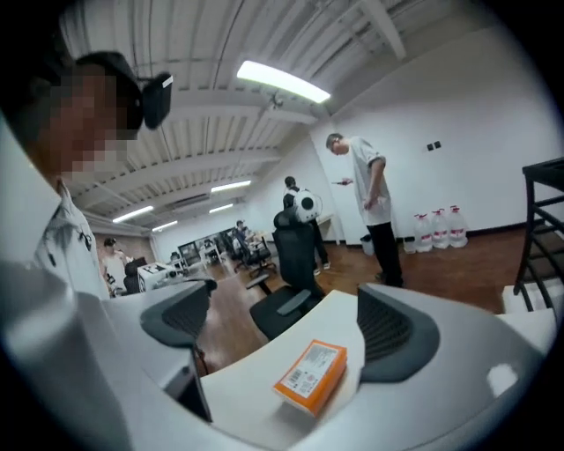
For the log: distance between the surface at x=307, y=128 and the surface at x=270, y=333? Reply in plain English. I get 3.28m.
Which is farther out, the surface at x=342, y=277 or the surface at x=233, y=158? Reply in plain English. The surface at x=233, y=158.
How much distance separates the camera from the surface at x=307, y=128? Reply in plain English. 2.44m or so.
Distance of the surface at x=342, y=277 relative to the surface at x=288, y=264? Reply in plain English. That's roughly 1.13m.
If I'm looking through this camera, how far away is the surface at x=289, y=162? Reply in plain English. It's about 3.49m away.
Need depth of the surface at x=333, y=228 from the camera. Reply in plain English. Close to 3.02m.
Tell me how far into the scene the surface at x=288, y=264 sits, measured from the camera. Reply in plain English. Maybe 1.14m.
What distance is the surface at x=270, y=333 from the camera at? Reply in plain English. Looks like 0.72m.
